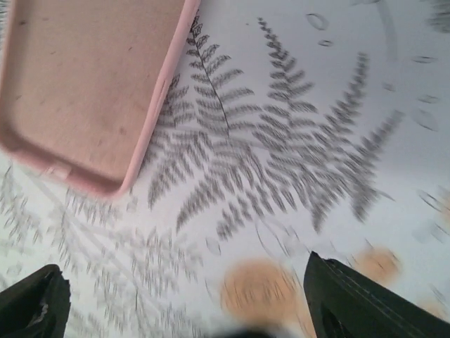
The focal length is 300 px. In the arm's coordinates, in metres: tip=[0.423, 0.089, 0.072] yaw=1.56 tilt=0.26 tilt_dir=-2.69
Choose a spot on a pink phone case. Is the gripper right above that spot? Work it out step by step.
Pink phone case: at (92, 51)
Going straight down, the gripper lands at: (207, 217)
Gap right in the picture ≈ -0.052 m
Gap up in the picture ≈ 0.079 m
Picture right, in the arm's axes = (cos(yaw), sin(yaw)) = (cos(1.56), sin(1.56)) = (0.011, 1.000)
Picture up, in the arm's axes = (-sin(yaw), cos(yaw)) = (-1.000, 0.011)
Move = gap right × picture right + gap up × picture up = -0.052 × (0.011, 1.000) + 0.079 × (-1.000, 0.011) = (-0.080, -0.051) m
Target = tip + move = (0.423, 0.089) + (-0.080, -0.051) = (0.343, 0.038) m
Distance to move = √((-0.080)² + (-0.051)²) = 0.095 m
Lined up (within 0.02 m)? 0.095 ≥ 0.02, so no
